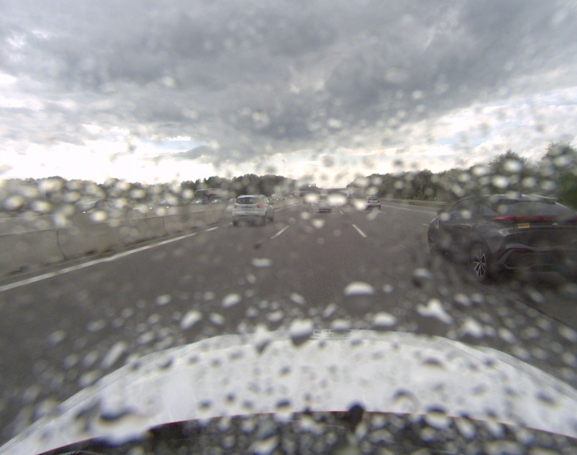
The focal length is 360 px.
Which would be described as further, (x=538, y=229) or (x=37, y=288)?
(x=37, y=288)

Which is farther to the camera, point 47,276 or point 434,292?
point 47,276

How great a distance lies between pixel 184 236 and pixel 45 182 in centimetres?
2607

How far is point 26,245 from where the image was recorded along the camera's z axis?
883 cm

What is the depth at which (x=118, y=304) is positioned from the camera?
5701 mm

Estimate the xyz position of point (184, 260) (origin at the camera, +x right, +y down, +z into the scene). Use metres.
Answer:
(-2.48, 0.77, 9.11)

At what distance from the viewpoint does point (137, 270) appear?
818 centimetres

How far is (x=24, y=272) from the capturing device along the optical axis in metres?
8.67

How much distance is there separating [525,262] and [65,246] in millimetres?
10420

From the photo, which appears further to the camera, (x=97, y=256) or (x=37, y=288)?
(x=97, y=256)

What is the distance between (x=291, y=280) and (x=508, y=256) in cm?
353

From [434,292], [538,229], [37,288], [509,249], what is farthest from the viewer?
[37,288]

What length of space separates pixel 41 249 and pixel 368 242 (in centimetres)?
894

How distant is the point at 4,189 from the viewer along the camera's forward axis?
97.3 ft

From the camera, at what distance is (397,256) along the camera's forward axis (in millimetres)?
8878

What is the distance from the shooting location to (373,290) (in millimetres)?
5736

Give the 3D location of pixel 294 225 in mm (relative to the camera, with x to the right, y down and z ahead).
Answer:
(405, -128, 19053)

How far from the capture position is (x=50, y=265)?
929 centimetres

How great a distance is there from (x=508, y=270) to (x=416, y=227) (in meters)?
12.4

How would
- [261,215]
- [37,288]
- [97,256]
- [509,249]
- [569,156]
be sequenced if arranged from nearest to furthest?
[509,249] → [37,288] → [97,256] → [261,215] → [569,156]

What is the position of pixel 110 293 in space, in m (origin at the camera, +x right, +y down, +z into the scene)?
(-2.87, 1.04, 6.24)

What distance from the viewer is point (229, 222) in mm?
17608

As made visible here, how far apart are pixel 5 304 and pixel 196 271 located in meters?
3.06
